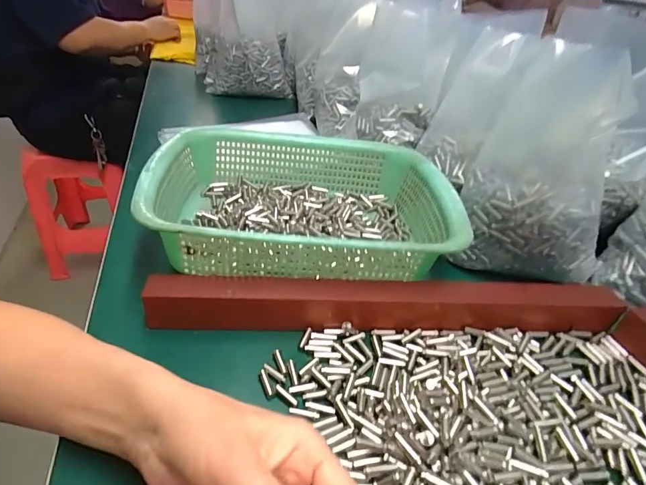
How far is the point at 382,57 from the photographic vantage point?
55.2 centimetres

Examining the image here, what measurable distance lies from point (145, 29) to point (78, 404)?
44.30 inches

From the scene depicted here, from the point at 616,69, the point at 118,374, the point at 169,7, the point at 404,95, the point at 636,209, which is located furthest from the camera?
the point at 169,7

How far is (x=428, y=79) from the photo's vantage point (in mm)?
505

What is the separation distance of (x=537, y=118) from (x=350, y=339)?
0.868 feet

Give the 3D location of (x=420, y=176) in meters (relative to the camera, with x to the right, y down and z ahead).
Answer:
(0.108, -0.075, 0.456)

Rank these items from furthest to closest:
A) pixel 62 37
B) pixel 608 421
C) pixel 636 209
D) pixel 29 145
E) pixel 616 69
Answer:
pixel 29 145 > pixel 62 37 > pixel 636 209 > pixel 616 69 > pixel 608 421

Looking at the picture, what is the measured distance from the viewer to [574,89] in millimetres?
354

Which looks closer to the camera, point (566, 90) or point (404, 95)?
point (566, 90)

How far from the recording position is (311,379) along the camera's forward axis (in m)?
0.293

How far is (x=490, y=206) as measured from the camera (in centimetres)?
38.3

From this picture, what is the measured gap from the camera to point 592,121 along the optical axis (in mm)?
374

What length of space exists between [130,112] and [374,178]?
0.986 m

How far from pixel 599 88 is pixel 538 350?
22.5 centimetres

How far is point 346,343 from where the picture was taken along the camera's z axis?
325 millimetres

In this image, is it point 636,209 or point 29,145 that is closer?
point 636,209

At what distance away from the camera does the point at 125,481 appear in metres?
0.222

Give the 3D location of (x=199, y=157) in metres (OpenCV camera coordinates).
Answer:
(-0.149, -0.102, 0.463)

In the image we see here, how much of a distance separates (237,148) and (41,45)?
0.888 meters

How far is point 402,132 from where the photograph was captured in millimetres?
538

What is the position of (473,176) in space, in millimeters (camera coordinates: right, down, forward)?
(147, -66, 405)

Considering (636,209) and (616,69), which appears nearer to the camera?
(616,69)

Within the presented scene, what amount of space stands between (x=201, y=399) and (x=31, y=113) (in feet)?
4.051
